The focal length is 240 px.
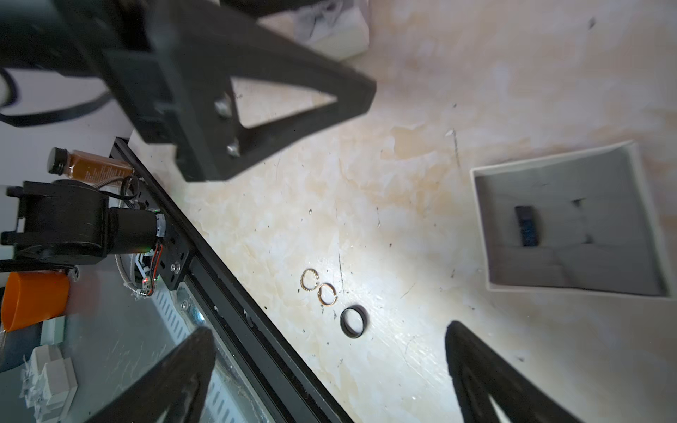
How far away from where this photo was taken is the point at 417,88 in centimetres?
21.1

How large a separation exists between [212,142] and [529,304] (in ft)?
0.677

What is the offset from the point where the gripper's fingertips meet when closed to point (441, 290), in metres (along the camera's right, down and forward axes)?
(0.085, 0.012, 0.086)

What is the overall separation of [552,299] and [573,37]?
0.543 feet

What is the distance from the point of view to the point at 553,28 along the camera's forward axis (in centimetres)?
16.8

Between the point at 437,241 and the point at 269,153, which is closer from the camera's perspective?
the point at 269,153

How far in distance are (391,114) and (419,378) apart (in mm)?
206

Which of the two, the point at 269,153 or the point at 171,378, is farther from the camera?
the point at 269,153

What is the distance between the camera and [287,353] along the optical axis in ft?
0.784

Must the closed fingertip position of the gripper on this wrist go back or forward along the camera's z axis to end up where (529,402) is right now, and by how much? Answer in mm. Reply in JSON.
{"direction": "back", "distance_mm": 37}

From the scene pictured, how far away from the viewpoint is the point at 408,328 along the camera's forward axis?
189 mm

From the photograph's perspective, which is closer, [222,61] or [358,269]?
[222,61]

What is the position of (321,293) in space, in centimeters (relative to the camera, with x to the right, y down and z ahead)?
(-0.9, 8.2, 23.2)

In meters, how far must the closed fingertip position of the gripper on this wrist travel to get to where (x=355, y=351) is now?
0.134

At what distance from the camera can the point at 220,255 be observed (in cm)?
31.1

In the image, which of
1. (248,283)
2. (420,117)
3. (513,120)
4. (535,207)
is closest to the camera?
(535,207)

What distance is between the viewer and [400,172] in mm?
209

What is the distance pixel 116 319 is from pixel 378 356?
1.566 ft

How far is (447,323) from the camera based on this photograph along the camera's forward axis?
17.6 centimetres

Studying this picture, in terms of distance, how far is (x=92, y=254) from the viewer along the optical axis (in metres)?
0.279

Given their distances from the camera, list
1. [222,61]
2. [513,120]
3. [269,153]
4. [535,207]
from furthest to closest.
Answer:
1. [513,120]
2. [535,207]
3. [269,153]
4. [222,61]

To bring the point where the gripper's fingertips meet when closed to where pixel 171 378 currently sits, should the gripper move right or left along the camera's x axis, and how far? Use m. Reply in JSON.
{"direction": "left", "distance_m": 0.049}

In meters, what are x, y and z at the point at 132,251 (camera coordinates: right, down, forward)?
(-0.282, 0.065, 0.339)

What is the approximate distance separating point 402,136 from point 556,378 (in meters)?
0.185

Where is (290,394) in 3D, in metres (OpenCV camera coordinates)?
(-0.039, 0.174, 0.230)

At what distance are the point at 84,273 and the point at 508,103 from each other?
30.95 inches

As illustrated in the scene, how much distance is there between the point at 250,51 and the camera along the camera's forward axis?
0.070 meters
